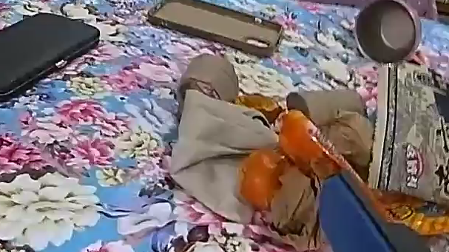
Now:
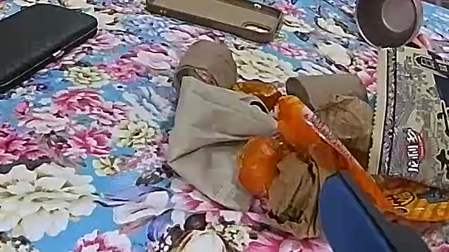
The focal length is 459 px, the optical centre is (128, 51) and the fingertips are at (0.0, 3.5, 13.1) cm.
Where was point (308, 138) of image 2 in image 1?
[309, 153]
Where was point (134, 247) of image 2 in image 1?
out of view
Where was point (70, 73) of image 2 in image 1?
[73, 83]
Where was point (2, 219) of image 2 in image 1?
[7, 227]
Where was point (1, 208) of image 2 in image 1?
[6, 217]
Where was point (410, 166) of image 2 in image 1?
[409, 181]
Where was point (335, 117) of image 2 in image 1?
[336, 132]
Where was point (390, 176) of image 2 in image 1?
[389, 191]
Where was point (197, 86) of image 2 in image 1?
[200, 99]
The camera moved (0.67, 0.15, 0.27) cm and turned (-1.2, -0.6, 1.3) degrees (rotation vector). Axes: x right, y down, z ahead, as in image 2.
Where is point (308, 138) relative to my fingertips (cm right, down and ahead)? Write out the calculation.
Match in image 1: (309, 153)
Lens distortion: too large to triangulate
Depth ≈ 21.9 cm
Right of the camera ≈ 9.2 cm
Down from the camera ≈ 4.5 cm
Offset = (right, down, depth) − fingertips = (9.2, 4.5, 21.9) − (0.0, 3.5, 13.1) = (9.2, 1.0, 8.8) cm
Between the fingers? no
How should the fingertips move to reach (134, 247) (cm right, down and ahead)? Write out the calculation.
Match in image 1: out of view, so can't triangulate
Depth ≈ 21.6 cm
Right of the camera ≈ 0.3 cm
Down from the camera ≈ 9.9 cm
Offset = (right, down, depth) − fingertips = (0.3, 9.9, 21.6) − (0.0, 3.5, 13.1) = (0.3, 6.4, 8.5) cm
Between the fingers? no
